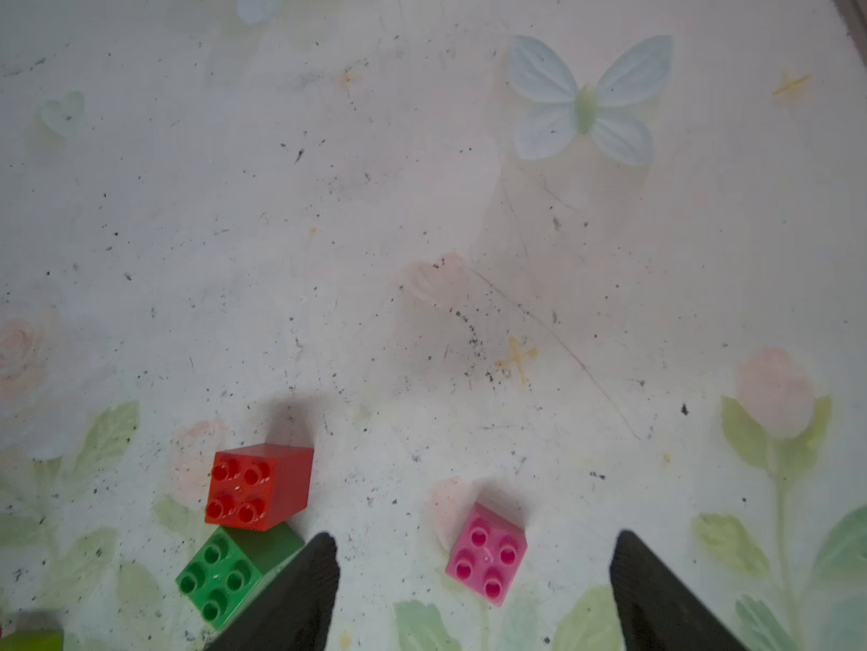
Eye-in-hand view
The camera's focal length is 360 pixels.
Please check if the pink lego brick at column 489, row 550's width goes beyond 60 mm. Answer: No.
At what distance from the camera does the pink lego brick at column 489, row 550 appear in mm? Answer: Around 185 mm.
